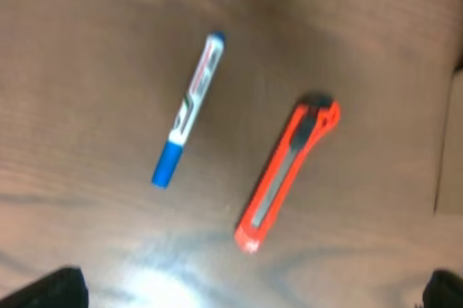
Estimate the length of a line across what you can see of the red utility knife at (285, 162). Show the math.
Real span ≈ 15.2 cm
Edge pixels: (236, 242), (327, 96)
Apparent span = √((327 - 236)² + (242 - 96)²) = 172 px
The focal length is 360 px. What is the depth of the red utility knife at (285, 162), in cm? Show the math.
Distance from the camera = focal length × real span / apparent span = 360 × 15.2 / 172 = 31.8 cm
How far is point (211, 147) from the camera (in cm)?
31.6
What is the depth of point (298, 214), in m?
0.322
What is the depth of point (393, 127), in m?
0.335
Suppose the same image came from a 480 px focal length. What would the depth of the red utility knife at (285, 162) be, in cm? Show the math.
Distance from the camera = focal length × real span / apparent span = 480 × 15.2 / 172 = 42.4 cm
